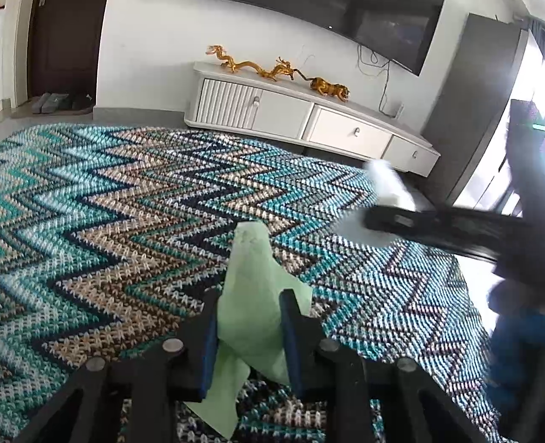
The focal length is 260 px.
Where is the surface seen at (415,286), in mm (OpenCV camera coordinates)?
(135, 60, 212)

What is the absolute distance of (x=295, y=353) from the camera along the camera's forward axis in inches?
3.02

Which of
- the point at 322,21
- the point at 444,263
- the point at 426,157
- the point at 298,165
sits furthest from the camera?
the point at 426,157

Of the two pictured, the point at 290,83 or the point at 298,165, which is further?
the point at 290,83

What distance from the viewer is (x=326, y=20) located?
1142 mm

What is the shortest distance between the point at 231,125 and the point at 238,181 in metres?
1.101

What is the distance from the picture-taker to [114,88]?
3.815 ft

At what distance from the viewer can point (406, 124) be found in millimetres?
1808

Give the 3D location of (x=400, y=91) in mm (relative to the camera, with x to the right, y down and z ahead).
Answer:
(972, -966, 1591)

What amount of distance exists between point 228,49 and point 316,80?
53.0 centimetres

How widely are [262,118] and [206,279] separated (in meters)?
1.233

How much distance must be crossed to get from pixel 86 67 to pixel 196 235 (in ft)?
7.109

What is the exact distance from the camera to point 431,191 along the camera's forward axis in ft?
5.907

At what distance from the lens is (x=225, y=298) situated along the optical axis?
10.6cm

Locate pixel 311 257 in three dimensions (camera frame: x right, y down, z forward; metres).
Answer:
(0.031, 0.028, 0.201)

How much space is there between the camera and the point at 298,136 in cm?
137.9

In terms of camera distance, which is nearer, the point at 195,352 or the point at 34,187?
the point at 195,352

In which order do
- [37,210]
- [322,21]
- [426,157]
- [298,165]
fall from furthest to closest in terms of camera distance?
[426,157], [322,21], [298,165], [37,210]

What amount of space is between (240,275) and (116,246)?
0.096m

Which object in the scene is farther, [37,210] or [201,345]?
[37,210]

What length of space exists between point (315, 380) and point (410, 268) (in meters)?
0.205

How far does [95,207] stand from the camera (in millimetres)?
166

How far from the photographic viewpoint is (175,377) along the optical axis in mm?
62
